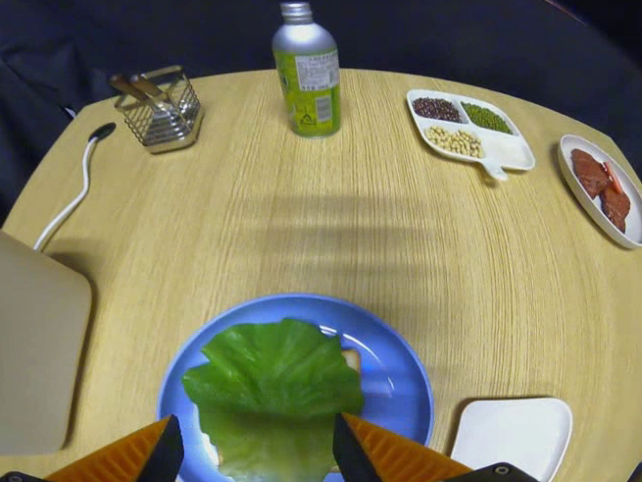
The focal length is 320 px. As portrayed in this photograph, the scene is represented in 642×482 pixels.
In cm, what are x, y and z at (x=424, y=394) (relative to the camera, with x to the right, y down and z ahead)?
(8.0, 11.8, 19.7)

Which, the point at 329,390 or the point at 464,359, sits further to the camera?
the point at 464,359

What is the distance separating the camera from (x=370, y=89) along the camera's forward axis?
0.439 metres

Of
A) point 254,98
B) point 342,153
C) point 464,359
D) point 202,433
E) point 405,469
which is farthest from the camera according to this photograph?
point 254,98

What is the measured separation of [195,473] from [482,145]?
1.577 ft

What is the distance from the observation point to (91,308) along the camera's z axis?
0.267 metres

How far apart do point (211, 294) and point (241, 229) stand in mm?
81

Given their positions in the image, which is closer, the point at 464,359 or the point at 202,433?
the point at 202,433

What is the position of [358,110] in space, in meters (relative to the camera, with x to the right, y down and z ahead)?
(0.058, -0.205, 0.407)

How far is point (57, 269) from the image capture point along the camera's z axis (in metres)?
0.217

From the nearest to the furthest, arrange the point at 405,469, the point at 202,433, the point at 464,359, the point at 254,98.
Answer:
the point at 405,469 < the point at 202,433 < the point at 464,359 < the point at 254,98

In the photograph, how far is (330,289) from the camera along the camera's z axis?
0.905 feet

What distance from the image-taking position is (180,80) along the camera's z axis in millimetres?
338

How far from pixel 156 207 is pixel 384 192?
0.252 m

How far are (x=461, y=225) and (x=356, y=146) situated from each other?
0.155 m

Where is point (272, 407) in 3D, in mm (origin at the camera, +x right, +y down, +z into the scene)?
(-30, 134, 196)

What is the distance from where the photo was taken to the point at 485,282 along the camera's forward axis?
27.1 centimetres

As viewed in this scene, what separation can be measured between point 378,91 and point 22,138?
86.7cm

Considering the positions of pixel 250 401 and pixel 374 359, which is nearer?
pixel 250 401

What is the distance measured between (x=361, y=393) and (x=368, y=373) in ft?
0.064

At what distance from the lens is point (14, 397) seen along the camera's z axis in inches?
5.26

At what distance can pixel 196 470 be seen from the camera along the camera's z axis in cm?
17.3

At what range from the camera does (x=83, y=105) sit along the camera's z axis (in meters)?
0.648
